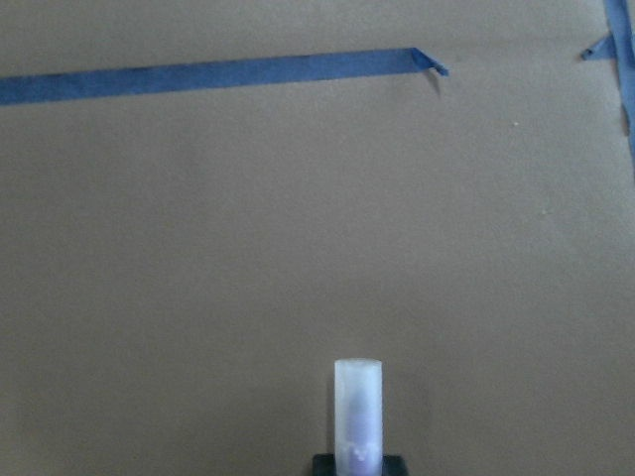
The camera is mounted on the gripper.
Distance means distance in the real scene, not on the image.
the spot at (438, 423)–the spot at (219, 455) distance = 78mm
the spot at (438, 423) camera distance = 166mm
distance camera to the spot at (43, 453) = 151mm
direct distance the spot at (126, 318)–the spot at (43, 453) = 50mm
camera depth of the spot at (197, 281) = 162mm
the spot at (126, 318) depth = 158mm
